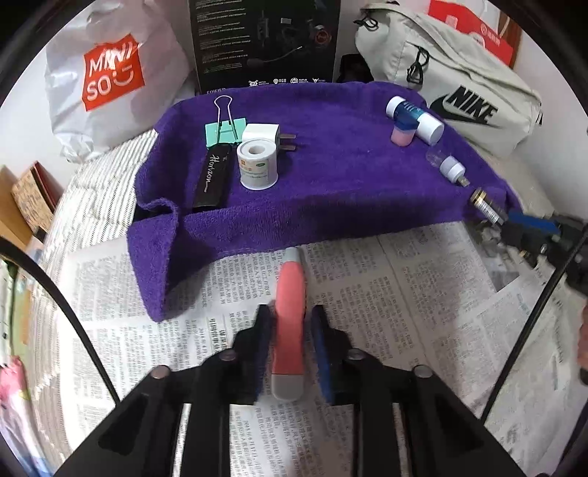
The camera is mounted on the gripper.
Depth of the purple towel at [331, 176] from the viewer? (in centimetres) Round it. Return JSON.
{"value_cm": 18}
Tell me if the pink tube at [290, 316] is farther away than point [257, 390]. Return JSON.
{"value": true}
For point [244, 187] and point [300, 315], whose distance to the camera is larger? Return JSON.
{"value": "point [244, 187]"}
